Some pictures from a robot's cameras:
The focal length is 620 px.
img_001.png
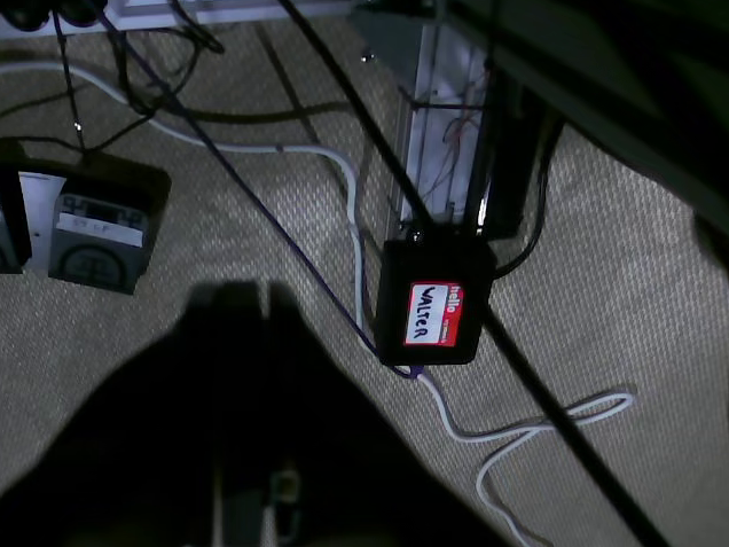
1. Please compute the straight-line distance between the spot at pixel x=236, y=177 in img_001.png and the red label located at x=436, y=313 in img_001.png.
23.6 centimetres
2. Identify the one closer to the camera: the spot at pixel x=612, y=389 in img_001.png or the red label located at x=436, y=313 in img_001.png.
The red label located at x=436, y=313 in img_001.png
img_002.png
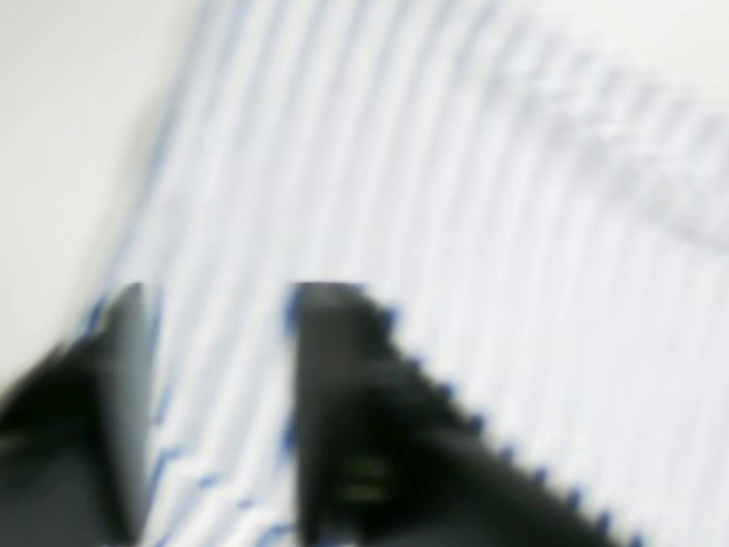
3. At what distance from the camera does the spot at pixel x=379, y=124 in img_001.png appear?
60.2 centimetres
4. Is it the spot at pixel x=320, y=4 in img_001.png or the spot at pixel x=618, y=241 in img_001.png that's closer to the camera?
The spot at pixel x=320, y=4 in img_001.png
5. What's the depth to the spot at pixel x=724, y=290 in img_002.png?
28.9 centimetres
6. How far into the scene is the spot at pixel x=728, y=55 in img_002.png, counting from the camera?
31.2 centimetres
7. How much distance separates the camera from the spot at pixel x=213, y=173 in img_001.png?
60.7 centimetres
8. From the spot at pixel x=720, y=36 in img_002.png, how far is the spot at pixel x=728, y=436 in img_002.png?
17.0 centimetres
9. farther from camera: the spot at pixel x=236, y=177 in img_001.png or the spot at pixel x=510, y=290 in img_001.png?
The spot at pixel x=510, y=290 in img_001.png
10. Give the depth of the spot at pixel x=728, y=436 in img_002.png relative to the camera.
27.6 centimetres
